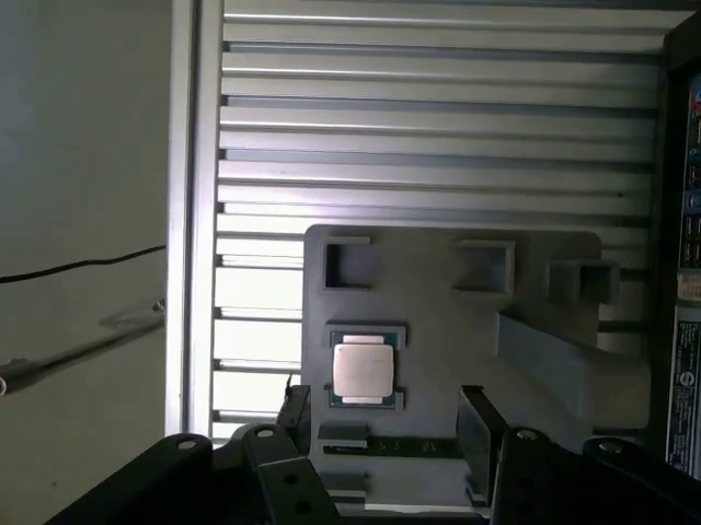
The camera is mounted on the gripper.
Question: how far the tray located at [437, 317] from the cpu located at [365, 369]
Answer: 2.5 inches

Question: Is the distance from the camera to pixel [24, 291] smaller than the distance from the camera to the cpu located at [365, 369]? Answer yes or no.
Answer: no

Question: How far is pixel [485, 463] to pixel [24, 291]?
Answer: 56.2 inches

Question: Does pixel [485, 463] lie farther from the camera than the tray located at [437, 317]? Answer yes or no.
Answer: no

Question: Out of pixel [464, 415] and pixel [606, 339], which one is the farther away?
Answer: pixel [606, 339]

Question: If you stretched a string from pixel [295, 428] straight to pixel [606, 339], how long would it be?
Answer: 11.4 inches

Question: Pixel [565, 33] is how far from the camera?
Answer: 12.3 inches

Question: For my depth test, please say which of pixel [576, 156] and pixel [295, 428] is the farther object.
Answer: pixel [576, 156]

